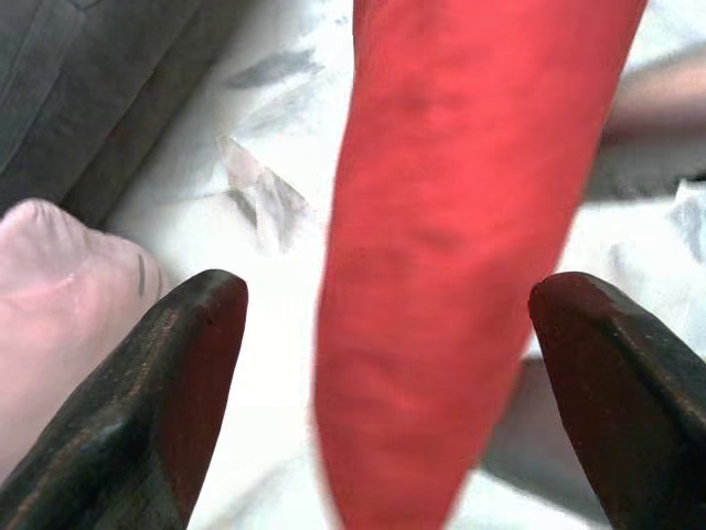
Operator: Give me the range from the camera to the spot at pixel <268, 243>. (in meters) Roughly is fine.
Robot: 0.87 m.
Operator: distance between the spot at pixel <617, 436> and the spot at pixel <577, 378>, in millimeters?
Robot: 13 mm.
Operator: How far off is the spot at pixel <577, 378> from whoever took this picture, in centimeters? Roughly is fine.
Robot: 8 cm.
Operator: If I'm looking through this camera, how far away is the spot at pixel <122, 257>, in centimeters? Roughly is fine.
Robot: 70 cm.
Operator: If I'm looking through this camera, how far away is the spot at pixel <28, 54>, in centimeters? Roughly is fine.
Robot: 55 cm.
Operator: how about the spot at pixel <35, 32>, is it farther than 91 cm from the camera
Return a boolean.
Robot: False
